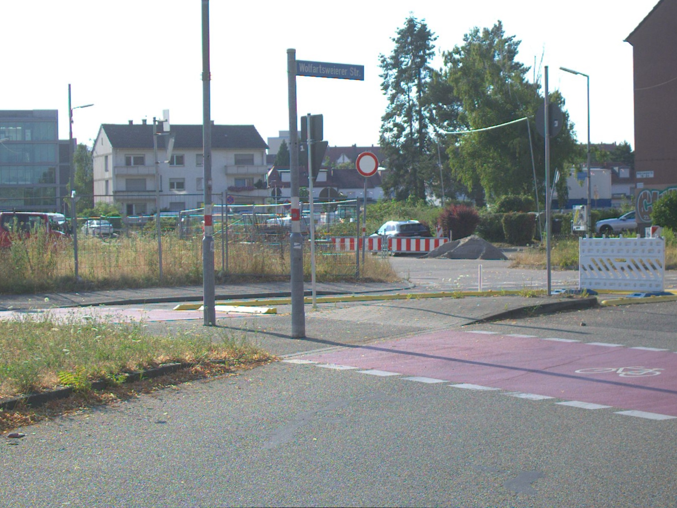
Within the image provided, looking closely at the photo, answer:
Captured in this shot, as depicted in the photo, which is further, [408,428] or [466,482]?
[408,428]

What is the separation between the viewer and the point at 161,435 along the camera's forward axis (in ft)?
32.9

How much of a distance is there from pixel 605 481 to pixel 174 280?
2326cm

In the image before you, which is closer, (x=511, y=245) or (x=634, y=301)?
(x=634, y=301)

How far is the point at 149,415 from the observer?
36.2 feet

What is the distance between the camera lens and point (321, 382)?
13173 millimetres

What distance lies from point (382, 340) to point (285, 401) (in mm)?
5578

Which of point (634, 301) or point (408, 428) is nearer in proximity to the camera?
point (408, 428)

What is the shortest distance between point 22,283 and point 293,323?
37.0 ft

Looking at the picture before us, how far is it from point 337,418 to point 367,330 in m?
7.82

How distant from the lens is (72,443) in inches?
383

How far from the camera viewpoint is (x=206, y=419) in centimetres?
1077

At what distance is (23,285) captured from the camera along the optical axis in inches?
1163

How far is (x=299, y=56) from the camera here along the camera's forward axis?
18.1m

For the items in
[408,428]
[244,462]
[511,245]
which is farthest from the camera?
[511,245]

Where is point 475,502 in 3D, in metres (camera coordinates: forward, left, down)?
(7.77, -0.73, 1.32)

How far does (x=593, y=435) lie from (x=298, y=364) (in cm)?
503

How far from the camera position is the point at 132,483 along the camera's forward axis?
8201 mm

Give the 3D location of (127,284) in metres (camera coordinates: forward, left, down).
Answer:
(30.28, 4.40, 0.63)

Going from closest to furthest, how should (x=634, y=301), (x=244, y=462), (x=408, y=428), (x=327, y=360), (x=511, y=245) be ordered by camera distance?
(x=244, y=462) < (x=408, y=428) < (x=327, y=360) < (x=634, y=301) < (x=511, y=245)

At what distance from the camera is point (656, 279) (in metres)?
26.1

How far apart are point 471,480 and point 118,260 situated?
2339cm

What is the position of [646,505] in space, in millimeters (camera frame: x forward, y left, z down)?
(7634, -1617, 1310)
